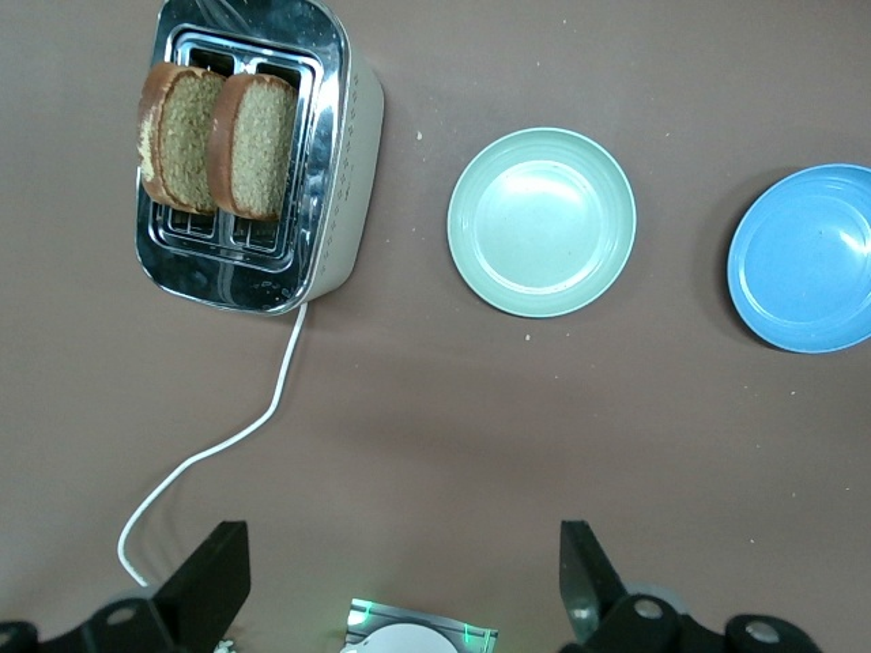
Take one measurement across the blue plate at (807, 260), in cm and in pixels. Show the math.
Physical size: about 19.2 cm
Edges: (798, 172), (798, 353)
Size in pixels = 353 - 172 = 181 px
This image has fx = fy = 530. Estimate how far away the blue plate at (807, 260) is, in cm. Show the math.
Distance from the camera = focal length * physical size / size in pixels = 530 * 19.2 / 181 = 56.2 cm
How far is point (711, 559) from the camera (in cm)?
64.8
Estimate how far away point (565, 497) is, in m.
0.64
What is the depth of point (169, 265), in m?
0.43
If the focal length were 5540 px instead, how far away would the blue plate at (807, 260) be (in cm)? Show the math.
Distance from the camera = focal length * physical size / size in pixels = 5540 * 19.2 / 181 = 587.7 cm
